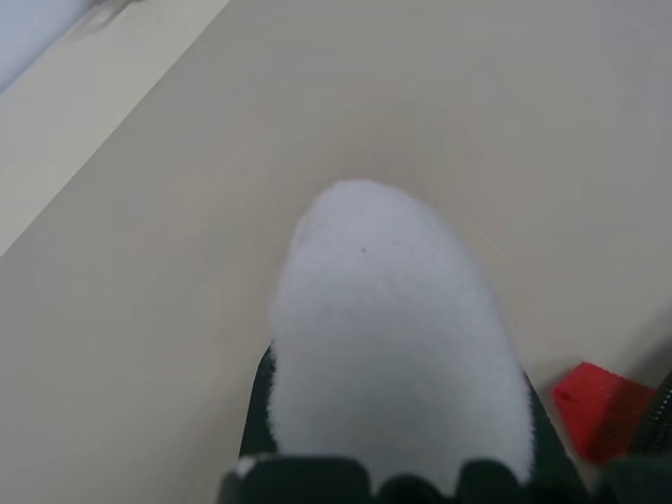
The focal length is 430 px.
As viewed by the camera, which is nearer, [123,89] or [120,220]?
[120,220]

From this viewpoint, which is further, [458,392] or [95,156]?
[95,156]

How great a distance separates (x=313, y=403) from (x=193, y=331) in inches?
3.63

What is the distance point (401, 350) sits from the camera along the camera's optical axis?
4.83 inches

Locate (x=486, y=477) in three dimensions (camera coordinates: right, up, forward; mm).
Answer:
(24, -36, 67)

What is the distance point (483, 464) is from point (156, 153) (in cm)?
27.8

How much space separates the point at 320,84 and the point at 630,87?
162mm

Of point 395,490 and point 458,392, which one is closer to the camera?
point 395,490

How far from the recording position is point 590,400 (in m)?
0.12

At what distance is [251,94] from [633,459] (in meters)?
0.28

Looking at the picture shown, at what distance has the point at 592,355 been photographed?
0.13 metres

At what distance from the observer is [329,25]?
0.29 meters

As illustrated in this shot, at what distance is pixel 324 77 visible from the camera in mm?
263

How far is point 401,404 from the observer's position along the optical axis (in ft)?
0.36

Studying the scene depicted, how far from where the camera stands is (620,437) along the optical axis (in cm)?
11.5

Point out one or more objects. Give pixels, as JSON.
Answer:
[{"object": "white pompom charm", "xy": [396, 336]}]

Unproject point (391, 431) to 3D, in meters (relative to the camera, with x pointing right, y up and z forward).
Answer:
(0.014, -0.045, 0.106)

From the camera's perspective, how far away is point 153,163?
0.28 metres
